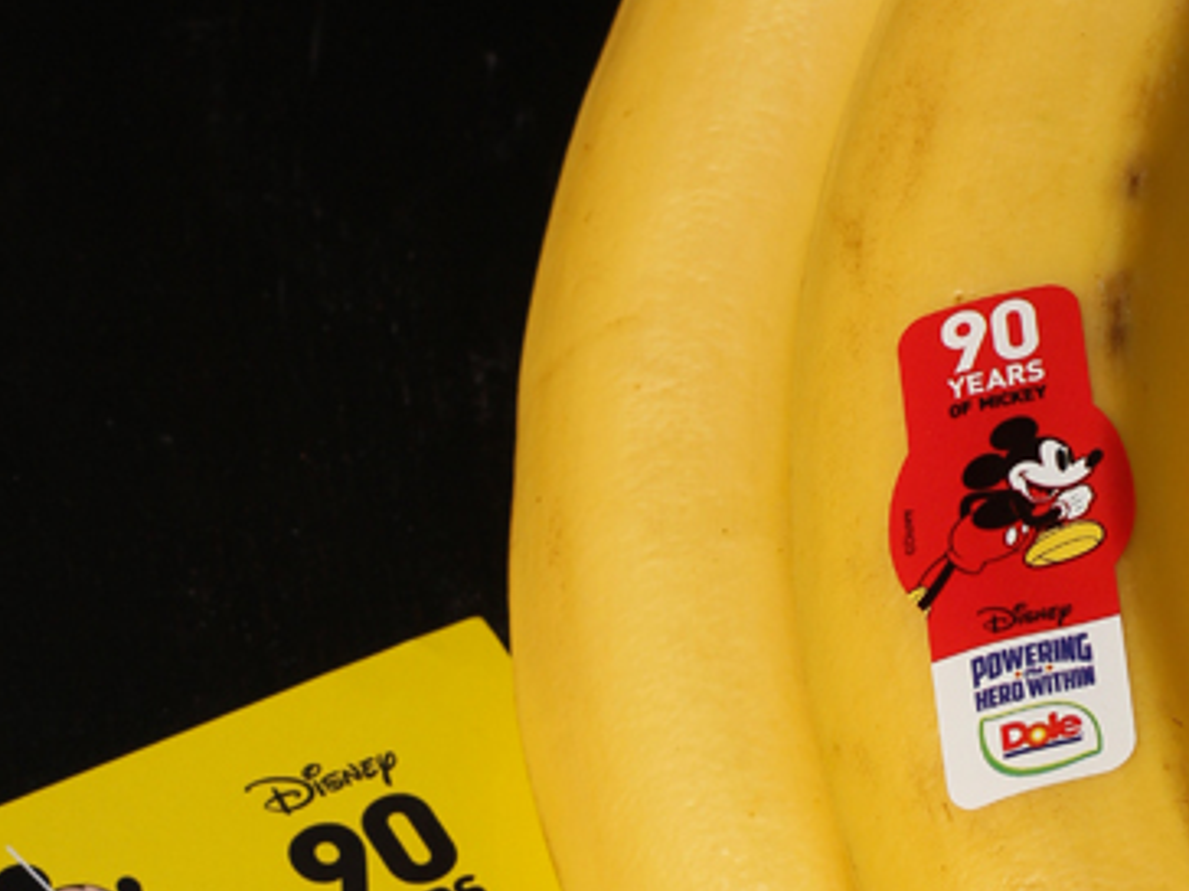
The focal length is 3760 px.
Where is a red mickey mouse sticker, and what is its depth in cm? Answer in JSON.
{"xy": [1017, 543], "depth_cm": 31.3}
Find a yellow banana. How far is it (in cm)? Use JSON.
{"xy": [1154, 308], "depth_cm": 32.5}
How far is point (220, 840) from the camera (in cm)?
37.6
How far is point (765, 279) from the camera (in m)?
0.35
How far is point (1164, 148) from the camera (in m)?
0.33
